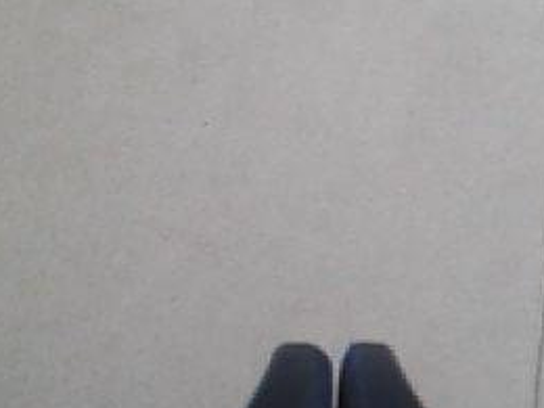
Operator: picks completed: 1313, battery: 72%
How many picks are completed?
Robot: 1313 picks
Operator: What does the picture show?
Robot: A plain, pale grey surface fills the view, with two dark gripper fingertips at the bottom and a thin dark line near the right edge.
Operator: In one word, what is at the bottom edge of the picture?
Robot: Gripper
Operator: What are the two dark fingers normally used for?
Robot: They are used to grasp and hold objects.
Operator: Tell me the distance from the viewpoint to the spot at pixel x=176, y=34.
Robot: ~12.1 in.
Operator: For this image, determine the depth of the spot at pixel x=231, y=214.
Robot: ~11.3 in.
